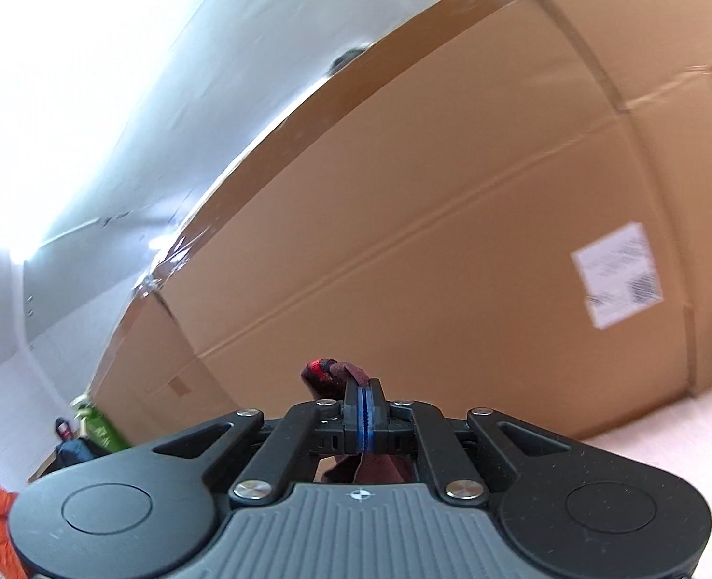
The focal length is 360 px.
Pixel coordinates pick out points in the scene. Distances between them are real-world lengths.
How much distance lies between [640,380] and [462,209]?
11.28 inches

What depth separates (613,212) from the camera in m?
0.25

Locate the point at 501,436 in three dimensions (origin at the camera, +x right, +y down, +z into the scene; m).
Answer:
(0.036, 0.036, 0.077)

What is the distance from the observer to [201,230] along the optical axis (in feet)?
1.42

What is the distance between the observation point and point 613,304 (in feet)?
0.92

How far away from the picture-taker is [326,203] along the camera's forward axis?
352 millimetres

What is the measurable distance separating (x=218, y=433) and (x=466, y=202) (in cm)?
27.4

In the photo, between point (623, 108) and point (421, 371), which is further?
point (421, 371)

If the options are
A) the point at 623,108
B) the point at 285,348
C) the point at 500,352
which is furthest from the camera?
the point at 285,348

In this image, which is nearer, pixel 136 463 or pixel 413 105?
pixel 136 463

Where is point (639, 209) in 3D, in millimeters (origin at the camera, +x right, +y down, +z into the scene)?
(245, -73, 235)

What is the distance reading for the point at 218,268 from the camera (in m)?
0.45

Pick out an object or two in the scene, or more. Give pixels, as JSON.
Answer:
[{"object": "maroon garment", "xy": [339, 372]}]

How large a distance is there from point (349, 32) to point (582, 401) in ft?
10.23

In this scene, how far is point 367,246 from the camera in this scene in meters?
0.35

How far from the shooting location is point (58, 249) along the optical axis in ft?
8.27

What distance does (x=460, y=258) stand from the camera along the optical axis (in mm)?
320

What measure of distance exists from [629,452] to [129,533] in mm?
496
